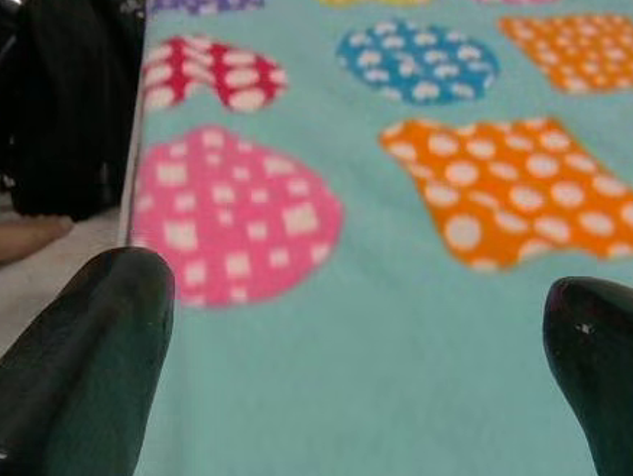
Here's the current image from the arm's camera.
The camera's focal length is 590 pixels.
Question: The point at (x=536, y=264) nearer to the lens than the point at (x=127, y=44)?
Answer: Yes

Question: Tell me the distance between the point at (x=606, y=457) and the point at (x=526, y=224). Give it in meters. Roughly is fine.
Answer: roughly 0.25m

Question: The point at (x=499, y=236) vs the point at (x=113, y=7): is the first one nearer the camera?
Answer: Yes

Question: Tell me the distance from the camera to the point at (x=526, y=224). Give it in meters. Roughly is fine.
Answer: It's roughly 0.32m from the lens.

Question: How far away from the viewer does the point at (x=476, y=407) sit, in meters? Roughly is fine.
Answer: Its depth is about 0.23m.

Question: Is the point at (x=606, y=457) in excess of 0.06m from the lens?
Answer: Yes

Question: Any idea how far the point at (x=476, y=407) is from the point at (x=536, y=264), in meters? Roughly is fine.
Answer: About 0.10m, straight-line.

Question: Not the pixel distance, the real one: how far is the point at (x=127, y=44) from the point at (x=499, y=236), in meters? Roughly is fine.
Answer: 0.69m

